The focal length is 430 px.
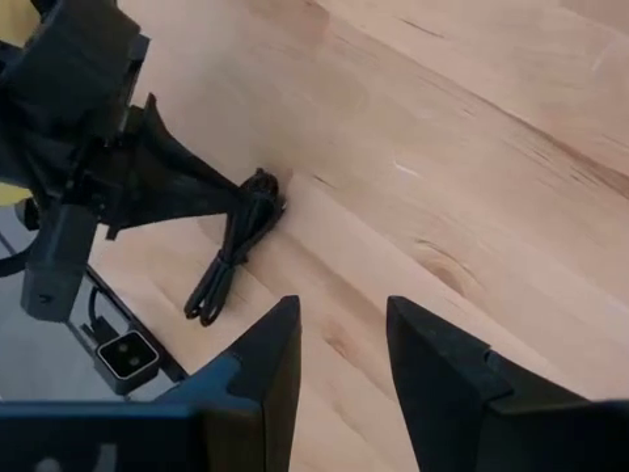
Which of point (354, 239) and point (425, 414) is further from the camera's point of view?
point (354, 239)

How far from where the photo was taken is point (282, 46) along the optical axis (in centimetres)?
26.5

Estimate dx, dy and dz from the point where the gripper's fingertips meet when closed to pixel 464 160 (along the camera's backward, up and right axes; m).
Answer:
(-0.112, 0.059, 0.069)

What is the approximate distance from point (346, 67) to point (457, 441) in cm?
22.0

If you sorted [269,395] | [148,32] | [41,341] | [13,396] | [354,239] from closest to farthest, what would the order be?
1. [269,395]
2. [354,239]
3. [148,32]
4. [41,341]
5. [13,396]

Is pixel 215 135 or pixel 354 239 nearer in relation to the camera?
pixel 354 239

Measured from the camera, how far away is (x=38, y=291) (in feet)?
0.58

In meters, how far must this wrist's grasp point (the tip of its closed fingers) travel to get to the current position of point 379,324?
0.17

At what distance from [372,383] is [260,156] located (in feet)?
0.57

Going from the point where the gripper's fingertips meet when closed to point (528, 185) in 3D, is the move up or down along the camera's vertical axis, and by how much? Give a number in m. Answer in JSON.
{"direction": "up", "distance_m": 0.044}

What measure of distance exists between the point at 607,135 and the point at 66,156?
249 millimetres

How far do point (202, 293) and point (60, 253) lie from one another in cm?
15.7

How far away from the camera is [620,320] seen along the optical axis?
199 millimetres

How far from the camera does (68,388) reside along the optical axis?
2.65 metres

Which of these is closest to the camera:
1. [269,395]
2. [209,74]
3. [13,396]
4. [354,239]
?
[269,395]

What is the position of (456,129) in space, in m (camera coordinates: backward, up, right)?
(-0.220, 0.055, 0.073)

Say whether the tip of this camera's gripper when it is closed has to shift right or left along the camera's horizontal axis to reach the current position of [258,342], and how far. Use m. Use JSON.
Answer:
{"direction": "left", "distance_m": 0.019}

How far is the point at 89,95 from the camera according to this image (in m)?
0.19

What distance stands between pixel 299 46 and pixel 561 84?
0.479 ft

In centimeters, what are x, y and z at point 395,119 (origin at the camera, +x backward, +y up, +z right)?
(-23.6, 6.4, 4.5)

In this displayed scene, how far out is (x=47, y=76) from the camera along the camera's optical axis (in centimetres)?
17.9

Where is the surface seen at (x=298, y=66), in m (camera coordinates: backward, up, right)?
(-0.262, 0.105, -0.010)

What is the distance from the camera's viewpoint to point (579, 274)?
0.20 m

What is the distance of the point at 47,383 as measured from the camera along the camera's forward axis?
111.70 inches

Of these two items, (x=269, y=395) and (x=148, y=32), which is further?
(x=148, y=32)

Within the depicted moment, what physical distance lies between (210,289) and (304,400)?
113 millimetres

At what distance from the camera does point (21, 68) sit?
0.17 metres
